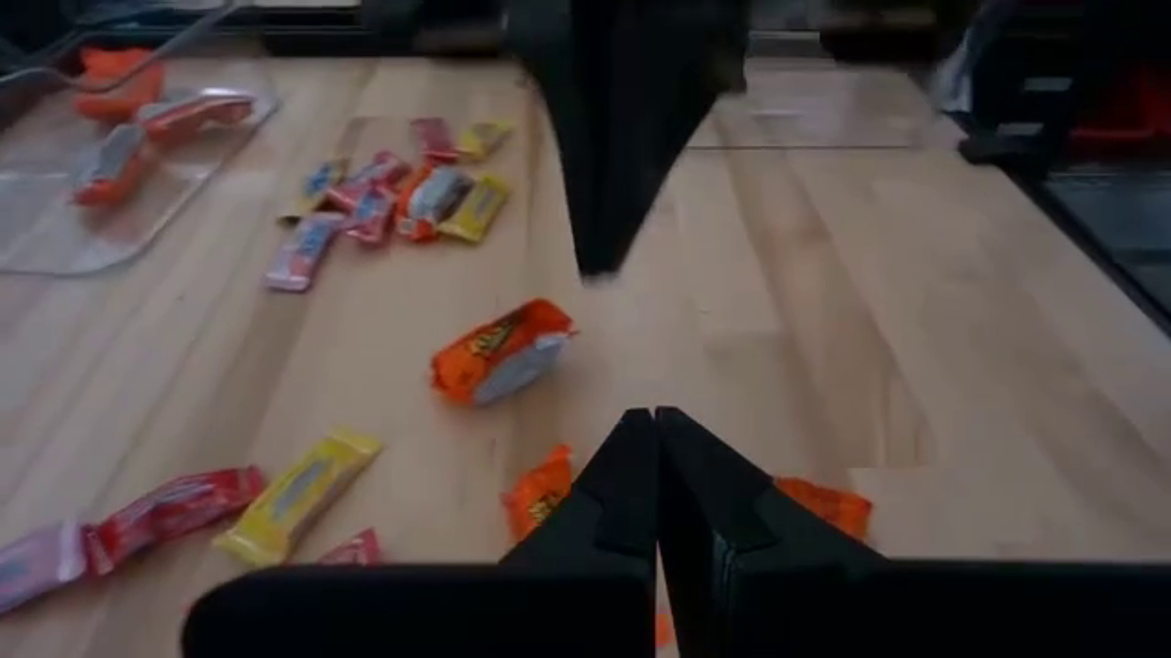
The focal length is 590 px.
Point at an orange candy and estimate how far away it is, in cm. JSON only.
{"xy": [531, 335], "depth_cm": 26.4}
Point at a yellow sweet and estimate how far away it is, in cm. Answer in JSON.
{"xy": [262, 538], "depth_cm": 21.1}
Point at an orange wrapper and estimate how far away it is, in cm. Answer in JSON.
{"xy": [838, 505], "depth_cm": 21.8}
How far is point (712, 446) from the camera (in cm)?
8.6
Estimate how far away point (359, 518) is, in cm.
22.8
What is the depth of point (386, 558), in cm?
21.7
